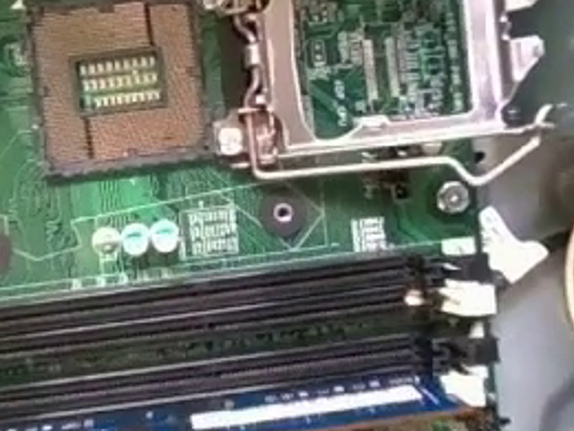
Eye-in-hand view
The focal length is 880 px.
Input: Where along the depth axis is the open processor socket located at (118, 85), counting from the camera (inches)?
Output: 8.4
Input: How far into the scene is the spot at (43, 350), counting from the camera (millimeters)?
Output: 211
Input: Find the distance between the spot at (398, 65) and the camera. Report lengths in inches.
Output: 8.9
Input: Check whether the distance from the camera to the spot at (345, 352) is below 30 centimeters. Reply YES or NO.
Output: YES
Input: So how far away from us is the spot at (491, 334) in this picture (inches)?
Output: 9.0
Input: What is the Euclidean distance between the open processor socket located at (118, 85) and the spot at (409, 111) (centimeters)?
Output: 7.3
